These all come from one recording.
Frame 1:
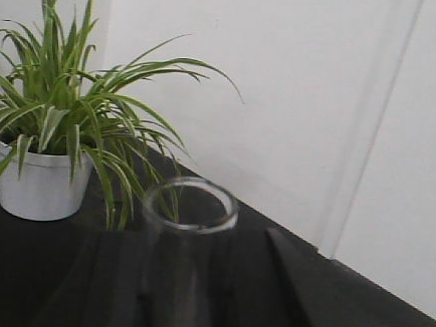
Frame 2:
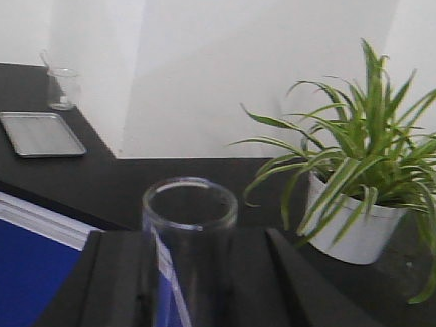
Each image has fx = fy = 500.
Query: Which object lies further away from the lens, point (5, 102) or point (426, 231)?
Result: Point (5, 102).
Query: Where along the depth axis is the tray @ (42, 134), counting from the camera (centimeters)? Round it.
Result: 108 centimeters.
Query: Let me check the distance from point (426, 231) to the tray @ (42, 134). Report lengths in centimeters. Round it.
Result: 80 centimeters.
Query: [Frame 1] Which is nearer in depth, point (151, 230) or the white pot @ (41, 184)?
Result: Point (151, 230).
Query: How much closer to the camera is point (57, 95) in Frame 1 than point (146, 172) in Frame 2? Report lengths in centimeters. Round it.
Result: 29 centimeters.
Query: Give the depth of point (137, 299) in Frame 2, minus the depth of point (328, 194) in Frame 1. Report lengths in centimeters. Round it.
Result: -81 centimeters.
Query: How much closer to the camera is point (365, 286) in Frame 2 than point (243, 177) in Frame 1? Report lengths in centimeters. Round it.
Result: 16 centimeters.
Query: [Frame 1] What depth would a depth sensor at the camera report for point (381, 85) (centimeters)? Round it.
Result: 81 centimeters.
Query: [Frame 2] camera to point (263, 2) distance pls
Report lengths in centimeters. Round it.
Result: 108 centimeters.
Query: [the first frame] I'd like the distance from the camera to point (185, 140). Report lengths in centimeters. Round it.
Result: 111 centimeters.
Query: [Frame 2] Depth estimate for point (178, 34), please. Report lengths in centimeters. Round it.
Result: 101 centimeters.
